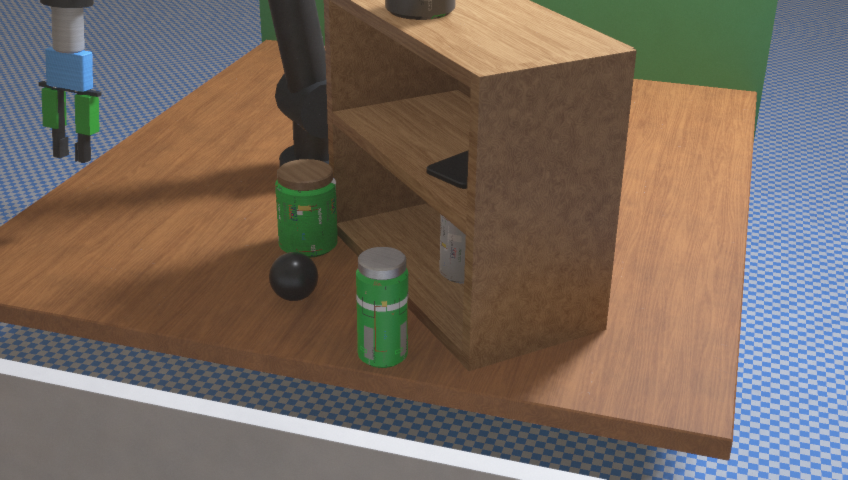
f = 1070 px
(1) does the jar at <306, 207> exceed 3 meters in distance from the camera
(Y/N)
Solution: N.
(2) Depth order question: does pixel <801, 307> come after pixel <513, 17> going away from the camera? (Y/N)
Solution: Y.
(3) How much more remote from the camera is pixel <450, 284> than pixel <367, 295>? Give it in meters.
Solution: I'd say 0.19 meters.
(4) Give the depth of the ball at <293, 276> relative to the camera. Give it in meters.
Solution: I'd say 1.36 meters.
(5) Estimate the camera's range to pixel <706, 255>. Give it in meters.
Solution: Close to 1.53 meters.
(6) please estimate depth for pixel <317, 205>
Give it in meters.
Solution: About 1.47 meters.
